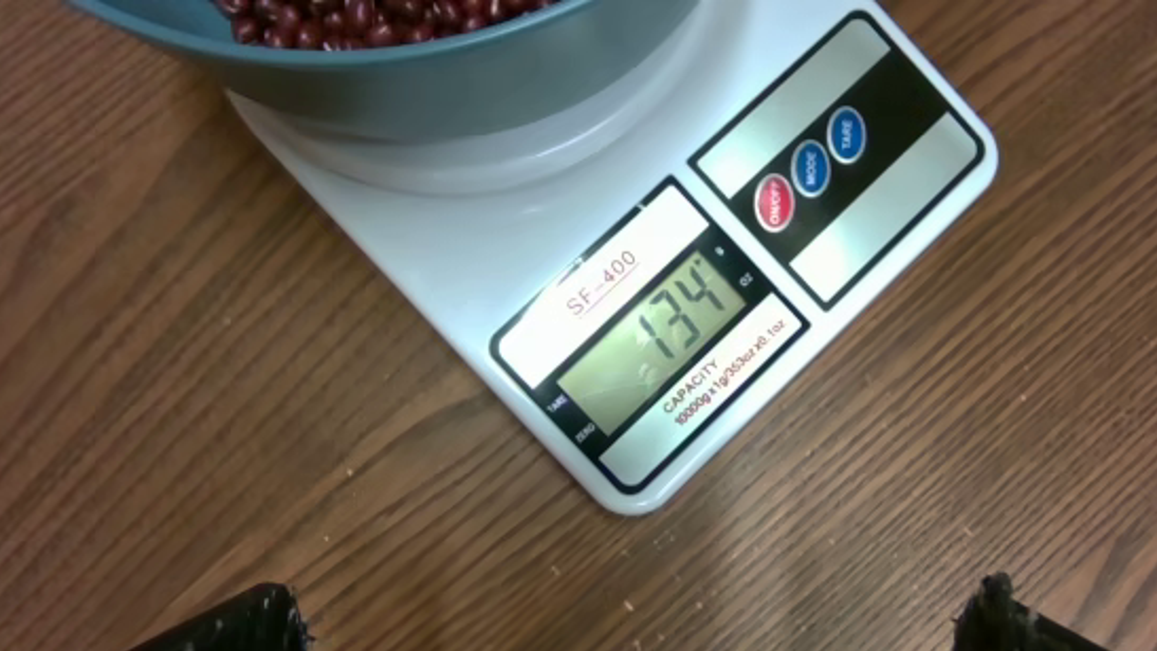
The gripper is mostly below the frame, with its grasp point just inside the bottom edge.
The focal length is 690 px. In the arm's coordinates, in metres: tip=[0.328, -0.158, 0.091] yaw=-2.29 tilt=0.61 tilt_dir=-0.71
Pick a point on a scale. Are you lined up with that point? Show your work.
Scale: pixel (639, 246)
Where the gripper would land, going straight down: (638, 557)
Offset right in the image ≈ 0.000 m
Offset up in the image ≈ 0.082 m
Image right, in the arm's axes = (cos(yaw), sin(yaw)) = (cos(-2.29), sin(-2.29)) = (-0.659, -0.752)
Image up, in the arm's axes = (-sin(yaw), cos(yaw)) = (0.752, -0.659)
Move = offset right × image right + offset up × image up = 0.000 × (-0.659, -0.752) + 0.082 × (0.752, -0.659) = (0.062, -0.054) m
New position = tip + move = (0.328, -0.158) + (0.062, -0.054) = (0.390, -0.212) m
Distance to move = √(0.062² + (-0.054)²) = 0.082 m
Lined up (within 0.02 m)? 0.082 ≥ 0.02, so no
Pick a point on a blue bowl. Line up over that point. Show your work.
Blue bowl: pixel (479, 83)
Where the gripper would land, going straight down: (638, 557)
Offset right in the image ≈ -0.027 m
Offset up in the image ≈ 0.089 m
Image right, in the arm's axes = (cos(yaw), sin(yaw)) = (cos(-2.29), sin(-2.29)) = (-0.659, -0.752)
Image up, in the arm's axes = (-sin(yaw), cos(yaw)) = (0.752, -0.659)
Move = offset right × image right + offset up × image up = -0.027 × (-0.659, -0.752) + 0.089 × (0.752, -0.659) = (0.085, -0.038) m
New position = tip + move = (0.328, -0.158) + (0.085, -0.038) = (0.413, -0.196) m
Distance to move = √(0.085² + (-0.038)²) = 0.093 m
Already lined up (within 0.02 m)? 0.093 ≥ 0.02, so no
